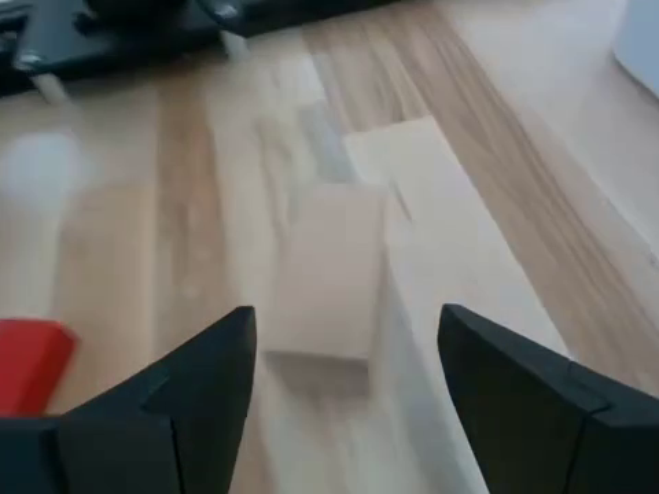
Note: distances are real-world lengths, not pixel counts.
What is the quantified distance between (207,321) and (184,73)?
148 millimetres

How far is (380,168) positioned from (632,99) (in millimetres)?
105

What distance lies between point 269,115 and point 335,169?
0.05 m

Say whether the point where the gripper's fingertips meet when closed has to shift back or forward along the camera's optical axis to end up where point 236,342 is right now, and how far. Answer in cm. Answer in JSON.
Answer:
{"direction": "back", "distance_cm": 2.4}

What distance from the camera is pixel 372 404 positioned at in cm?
12.3

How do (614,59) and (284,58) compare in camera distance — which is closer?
(614,59)

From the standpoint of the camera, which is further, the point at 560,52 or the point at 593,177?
the point at 560,52

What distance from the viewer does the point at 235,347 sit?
8.5 cm

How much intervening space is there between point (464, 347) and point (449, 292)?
5.0 centimetres

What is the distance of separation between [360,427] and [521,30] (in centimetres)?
19.9

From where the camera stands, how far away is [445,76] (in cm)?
20.4

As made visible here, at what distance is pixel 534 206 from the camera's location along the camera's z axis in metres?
0.16

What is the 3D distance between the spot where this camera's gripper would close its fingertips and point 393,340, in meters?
0.03

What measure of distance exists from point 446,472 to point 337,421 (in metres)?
0.03

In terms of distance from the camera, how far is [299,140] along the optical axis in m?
0.19

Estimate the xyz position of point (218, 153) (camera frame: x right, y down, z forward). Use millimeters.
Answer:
(-47, -40, 190)

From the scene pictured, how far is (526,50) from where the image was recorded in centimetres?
20.9

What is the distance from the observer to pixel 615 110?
0.591ft

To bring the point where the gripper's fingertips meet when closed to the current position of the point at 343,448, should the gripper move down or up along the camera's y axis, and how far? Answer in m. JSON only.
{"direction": "down", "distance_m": 0.033}

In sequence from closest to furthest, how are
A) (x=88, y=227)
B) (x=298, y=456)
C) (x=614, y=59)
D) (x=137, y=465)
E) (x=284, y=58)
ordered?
(x=137, y=465) < (x=298, y=456) < (x=88, y=227) < (x=614, y=59) < (x=284, y=58)

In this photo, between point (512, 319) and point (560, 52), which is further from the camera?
point (560, 52)

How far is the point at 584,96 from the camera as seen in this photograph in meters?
0.19

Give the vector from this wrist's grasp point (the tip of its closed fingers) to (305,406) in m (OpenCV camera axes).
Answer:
(-0.013, 0.025, 0.015)

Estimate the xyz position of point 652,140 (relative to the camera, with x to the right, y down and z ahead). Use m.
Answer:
(0.119, -0.039, 0.169)

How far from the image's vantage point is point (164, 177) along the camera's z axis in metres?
0.18

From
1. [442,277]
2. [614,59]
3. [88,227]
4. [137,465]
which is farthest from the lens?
[614,59]

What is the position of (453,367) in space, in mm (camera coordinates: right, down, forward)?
(27, 26, 98)
